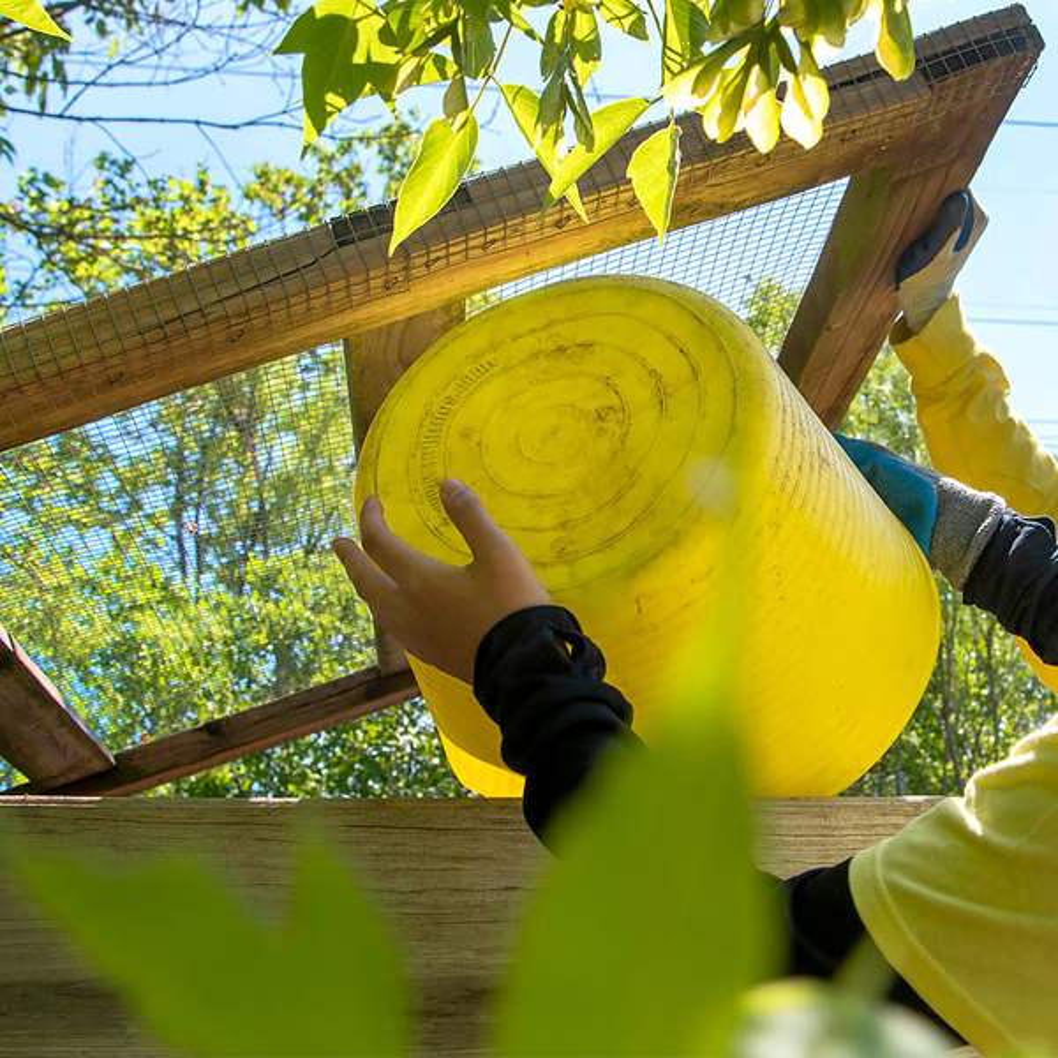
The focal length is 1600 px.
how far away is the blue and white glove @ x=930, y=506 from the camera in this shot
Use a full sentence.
The picture puts the blue and white glove @ x=930, y=506 at a depth of 141 centimetres.
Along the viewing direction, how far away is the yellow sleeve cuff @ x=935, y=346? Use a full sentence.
From the lens, the yellow sleeve cuff @ x=935, y=346 is about 164 centimetres away.
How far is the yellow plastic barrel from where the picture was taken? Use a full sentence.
In camera coordinates, the yellow plastic barrel has a depth of 119 centimetres.
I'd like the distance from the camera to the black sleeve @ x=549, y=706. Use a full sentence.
From the viewpoint of this photo, the black sleeve @ x=549, y=706 is 103 centimetres away.
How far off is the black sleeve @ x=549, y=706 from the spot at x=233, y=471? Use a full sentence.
The vector from the spot at x=233, y=471 to the black sleeve @ x=549, y=706 has a length of 101 centimetres.
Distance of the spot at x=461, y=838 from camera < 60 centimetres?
No.
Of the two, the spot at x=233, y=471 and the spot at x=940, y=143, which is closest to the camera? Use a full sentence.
Of the spot at x=233, y=471 and the spot at x=940, y=143, the camera is closer to the spot at x=940, y=143.
